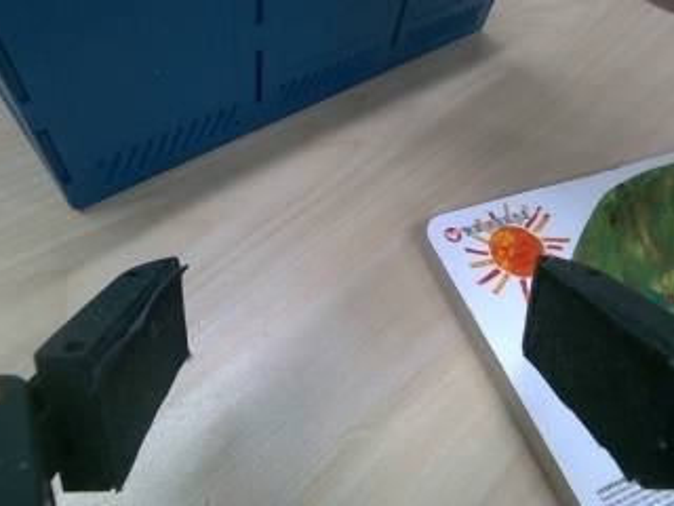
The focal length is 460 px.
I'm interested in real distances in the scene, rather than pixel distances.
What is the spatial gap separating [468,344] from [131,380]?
12.6 cm

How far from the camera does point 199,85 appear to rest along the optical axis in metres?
0.166

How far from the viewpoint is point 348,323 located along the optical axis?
0.165 m

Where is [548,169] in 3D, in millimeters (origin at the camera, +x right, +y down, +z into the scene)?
(101, -40, 225)

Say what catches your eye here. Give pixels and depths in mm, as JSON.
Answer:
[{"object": "white picture book", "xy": [656, 222], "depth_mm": 196}]

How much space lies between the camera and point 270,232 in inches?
7.08

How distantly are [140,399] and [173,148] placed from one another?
129mm

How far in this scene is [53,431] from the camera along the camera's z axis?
0.060 meters

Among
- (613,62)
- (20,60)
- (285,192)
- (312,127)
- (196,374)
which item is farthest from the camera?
(613,62)

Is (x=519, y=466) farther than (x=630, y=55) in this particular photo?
No

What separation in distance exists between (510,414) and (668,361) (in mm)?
101

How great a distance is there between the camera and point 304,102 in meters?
0.216

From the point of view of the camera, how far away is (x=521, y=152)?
0.749 feet

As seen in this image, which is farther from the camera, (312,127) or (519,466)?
(312,127)

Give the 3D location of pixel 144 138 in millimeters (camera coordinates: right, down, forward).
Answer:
(-72, -43, 166)

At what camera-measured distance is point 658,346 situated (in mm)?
67

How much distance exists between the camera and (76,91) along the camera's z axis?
0.444 feet

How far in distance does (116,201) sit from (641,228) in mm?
212
